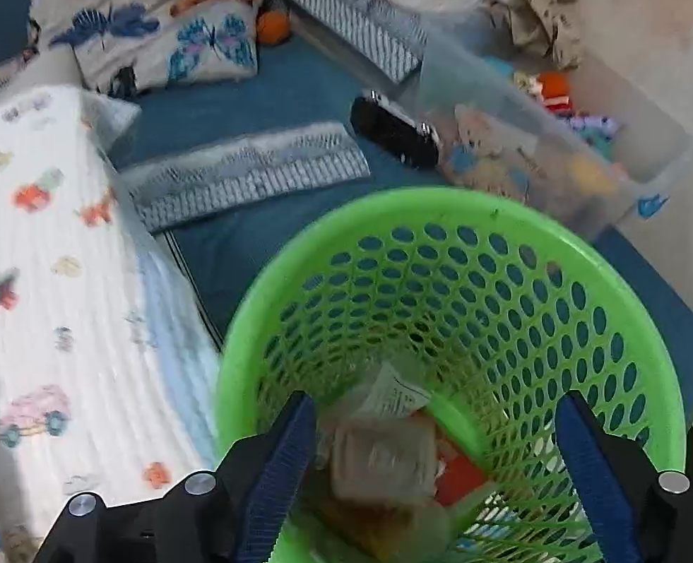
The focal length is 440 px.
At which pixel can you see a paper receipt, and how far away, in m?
(395, 390), 0.354 m

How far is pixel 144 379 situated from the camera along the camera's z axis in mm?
196

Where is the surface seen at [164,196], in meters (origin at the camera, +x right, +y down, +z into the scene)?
(-0.298, -0.134, 0.653)

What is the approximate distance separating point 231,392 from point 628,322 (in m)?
0.246

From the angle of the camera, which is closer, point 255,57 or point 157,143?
point 157,143

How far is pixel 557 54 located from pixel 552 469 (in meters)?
0.671

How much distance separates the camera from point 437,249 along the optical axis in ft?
0.974

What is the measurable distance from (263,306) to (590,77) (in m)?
0.747

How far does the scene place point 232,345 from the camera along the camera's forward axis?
19.7cm

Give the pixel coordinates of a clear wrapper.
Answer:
[385,457]

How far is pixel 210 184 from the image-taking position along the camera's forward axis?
0.673 metres

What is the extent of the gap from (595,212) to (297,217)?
0.434 meters

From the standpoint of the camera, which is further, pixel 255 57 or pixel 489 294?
pixel 255 57

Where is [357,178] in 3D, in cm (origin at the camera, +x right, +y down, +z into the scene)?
(1.6, -16.9, 70.6)

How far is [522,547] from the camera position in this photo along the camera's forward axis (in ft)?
0.840

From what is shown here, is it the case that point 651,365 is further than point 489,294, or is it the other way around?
point 489,294

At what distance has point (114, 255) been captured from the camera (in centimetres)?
23.2

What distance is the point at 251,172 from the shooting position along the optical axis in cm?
69.3

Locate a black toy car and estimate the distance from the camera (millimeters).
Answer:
(395,132), 707 millimeters

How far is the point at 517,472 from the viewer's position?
1.129ft

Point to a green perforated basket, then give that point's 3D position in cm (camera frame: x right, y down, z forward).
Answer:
(629,316), at (18.5, 2.3, 24.3)
